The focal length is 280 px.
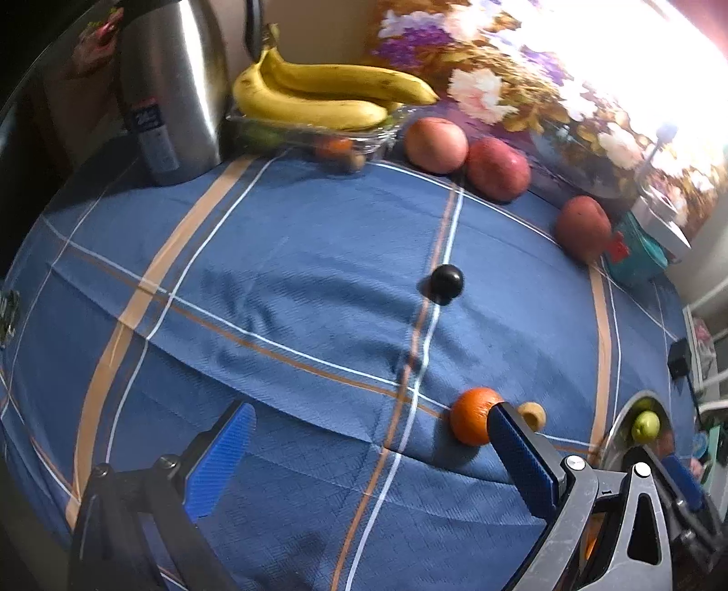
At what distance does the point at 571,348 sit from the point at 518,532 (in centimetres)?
17.4

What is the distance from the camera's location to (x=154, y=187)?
0.226m

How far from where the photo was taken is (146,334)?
0.168 m

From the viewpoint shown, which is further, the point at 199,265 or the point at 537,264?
the point at 537,264

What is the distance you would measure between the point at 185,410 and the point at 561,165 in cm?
47.8

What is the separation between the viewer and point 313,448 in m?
0.162

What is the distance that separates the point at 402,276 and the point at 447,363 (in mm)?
76

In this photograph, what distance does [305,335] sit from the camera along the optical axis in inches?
7.49

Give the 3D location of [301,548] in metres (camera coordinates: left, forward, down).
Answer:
(0.043, 0.133, 0.149)

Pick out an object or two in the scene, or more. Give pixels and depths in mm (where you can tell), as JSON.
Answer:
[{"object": "bowl", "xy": [624, 418]}, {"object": "steel kettle", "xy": [173, 91]}, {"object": "black plum", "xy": [447, 281], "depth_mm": 206}]

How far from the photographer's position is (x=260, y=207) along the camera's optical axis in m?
0.229

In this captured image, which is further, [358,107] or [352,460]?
[358,107]

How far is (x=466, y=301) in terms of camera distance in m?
0.221

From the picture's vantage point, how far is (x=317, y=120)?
0.686ft

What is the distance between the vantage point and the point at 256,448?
156mm

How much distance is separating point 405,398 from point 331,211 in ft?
0.562

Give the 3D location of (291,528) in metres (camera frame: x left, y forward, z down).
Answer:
(0.049, 0.138, 0.134)

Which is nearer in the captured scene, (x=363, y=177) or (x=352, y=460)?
(x=352, y=460)
